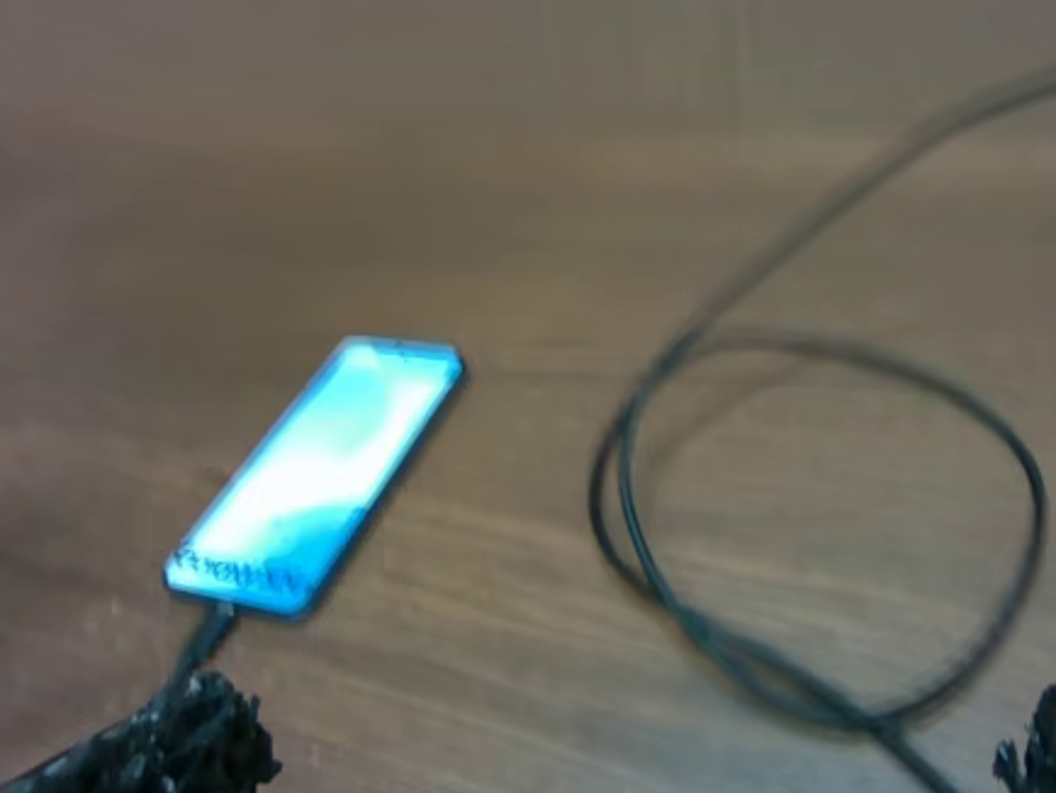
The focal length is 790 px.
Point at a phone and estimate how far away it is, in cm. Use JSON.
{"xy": [254, 560], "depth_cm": 33.1}
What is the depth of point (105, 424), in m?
0.42
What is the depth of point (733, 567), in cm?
30.9
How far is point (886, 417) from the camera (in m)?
0.36
